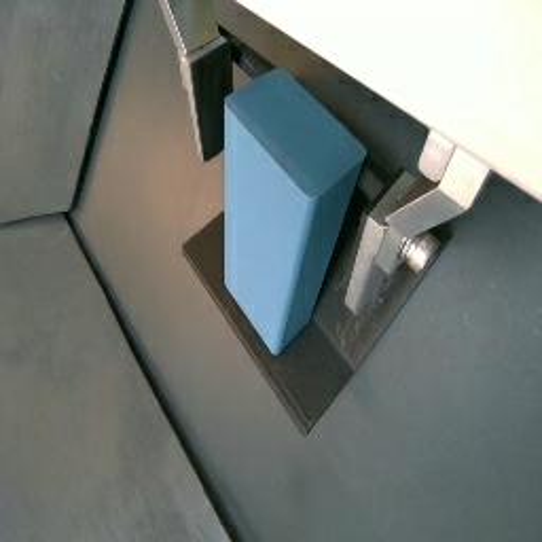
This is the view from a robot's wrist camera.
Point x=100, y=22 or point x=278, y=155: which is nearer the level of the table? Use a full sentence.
The one that's lower is point x=100, y=22.

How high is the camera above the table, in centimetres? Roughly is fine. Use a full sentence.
The lens's height over the table is 19cm.

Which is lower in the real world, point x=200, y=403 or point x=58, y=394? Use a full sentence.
The one that's lower is point x=200, y=403.

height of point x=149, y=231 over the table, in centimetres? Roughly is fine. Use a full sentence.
Point x=149, y=231 is 0cm above the table.

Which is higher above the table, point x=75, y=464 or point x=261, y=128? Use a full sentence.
The one that's higher is point x=261, y=128.

